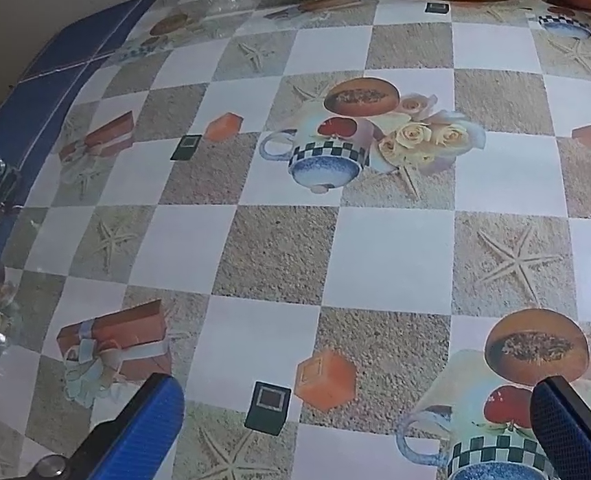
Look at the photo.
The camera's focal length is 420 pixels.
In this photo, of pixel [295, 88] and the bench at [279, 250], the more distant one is pixel [295, 88].
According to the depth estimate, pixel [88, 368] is 23.7 cm from the camera.
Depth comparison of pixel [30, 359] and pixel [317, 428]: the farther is pixel [30, 359].
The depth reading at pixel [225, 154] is 29.1 cm.
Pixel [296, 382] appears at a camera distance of 19.8 cm.
